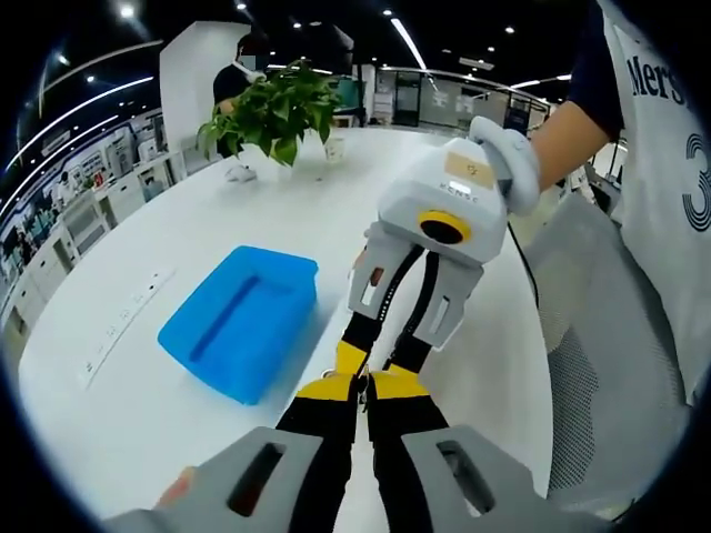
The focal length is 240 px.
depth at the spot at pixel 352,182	58.2cm
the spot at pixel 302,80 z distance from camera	44.9cm
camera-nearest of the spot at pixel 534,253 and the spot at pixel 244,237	the spot at pixel 534,253
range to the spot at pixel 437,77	430.3cm
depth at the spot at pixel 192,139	178.9cm
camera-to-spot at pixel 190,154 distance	171.5cm
